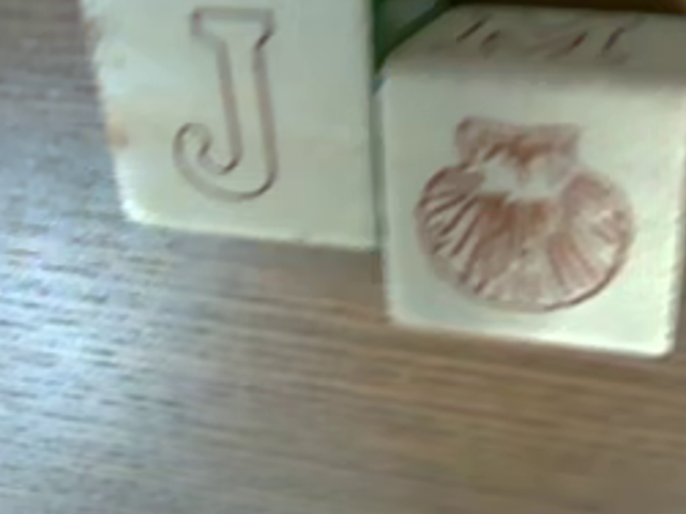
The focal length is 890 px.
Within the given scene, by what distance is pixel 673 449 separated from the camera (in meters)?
0.126

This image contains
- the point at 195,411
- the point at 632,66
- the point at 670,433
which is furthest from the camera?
the point at 195,411

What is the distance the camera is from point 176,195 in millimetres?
100

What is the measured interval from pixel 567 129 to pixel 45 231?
9.7 centimetres

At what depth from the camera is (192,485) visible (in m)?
0.165

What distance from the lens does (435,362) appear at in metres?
0.134

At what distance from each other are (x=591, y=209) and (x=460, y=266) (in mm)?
15

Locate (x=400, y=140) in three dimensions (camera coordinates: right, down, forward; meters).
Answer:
(0.006, -0.011, 0.087)

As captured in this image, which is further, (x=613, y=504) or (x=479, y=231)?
(x=613, y=504)

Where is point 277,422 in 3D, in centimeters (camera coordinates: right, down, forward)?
(-1.0, 2.7, 15.1)

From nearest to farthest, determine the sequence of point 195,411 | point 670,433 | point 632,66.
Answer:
point 632,66, point 670,433, point 195,411

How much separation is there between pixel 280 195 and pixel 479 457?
0.065 metres

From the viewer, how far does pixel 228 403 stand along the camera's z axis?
0.502 feet

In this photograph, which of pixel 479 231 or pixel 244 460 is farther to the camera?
pixel 244 460

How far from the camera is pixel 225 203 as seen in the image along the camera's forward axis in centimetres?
9.8

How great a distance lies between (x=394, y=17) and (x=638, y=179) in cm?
2.9

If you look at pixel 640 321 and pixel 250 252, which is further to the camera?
pixel 250 252

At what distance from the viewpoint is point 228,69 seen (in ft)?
0.298

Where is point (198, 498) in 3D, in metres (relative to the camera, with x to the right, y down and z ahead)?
(-0.025, 0.043, 0.166)

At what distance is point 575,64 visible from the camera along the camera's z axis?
0.263 feet

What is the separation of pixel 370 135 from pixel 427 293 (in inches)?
0.70

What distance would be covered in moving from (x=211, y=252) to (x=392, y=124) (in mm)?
60

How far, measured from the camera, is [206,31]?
90 mm
